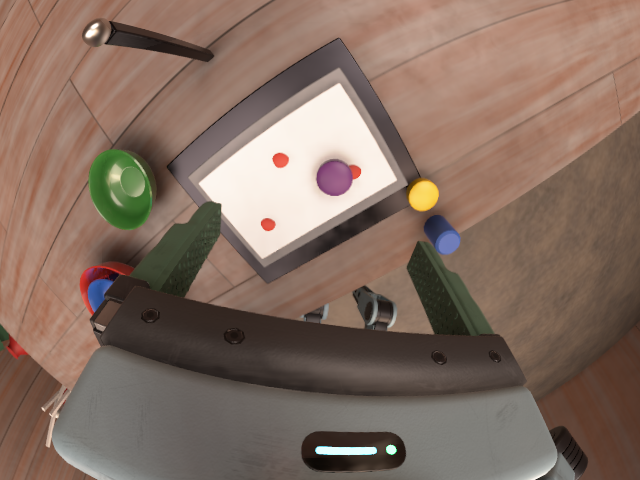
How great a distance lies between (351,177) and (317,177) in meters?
0.04

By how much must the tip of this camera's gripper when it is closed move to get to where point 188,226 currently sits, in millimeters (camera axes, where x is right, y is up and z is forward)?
(-58, 4, -40)

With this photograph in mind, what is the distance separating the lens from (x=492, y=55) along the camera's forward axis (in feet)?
0.80

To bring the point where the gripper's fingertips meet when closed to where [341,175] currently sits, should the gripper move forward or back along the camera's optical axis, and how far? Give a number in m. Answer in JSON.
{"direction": "forward", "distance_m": 0.135}

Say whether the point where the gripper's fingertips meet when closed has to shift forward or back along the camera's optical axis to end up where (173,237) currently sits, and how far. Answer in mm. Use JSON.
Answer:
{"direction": "back", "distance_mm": 49}

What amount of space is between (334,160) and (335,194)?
3.7cm

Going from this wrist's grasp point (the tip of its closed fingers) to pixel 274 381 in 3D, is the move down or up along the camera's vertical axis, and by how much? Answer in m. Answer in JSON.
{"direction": "down", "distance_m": 0.029}

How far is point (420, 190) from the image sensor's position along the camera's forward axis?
0.31 m

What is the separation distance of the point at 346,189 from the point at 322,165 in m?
0.04

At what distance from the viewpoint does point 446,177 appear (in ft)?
1.08

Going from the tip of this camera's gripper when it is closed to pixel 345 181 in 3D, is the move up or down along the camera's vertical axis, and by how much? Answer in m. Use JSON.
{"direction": "up", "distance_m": 0.061}

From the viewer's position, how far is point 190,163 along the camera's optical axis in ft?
1.01

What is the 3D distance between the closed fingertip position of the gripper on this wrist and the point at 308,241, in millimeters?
205

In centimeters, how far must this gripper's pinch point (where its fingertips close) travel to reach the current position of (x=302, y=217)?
18.4

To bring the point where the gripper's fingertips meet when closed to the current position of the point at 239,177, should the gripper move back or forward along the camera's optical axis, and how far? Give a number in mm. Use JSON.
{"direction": "forward", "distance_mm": 154}

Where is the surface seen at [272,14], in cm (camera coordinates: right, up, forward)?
(-5.2, 24.6, 23.0)

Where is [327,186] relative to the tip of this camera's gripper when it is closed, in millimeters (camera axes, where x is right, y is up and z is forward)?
(8, 56, 143)

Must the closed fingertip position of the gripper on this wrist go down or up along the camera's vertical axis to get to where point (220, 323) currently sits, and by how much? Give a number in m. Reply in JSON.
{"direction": "down", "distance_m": 0.021}

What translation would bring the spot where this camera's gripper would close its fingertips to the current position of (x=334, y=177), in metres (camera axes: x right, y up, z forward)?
(0.015, 0.065, 0.137)

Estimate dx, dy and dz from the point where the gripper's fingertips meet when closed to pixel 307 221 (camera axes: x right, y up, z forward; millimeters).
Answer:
(-15, 21, 183)
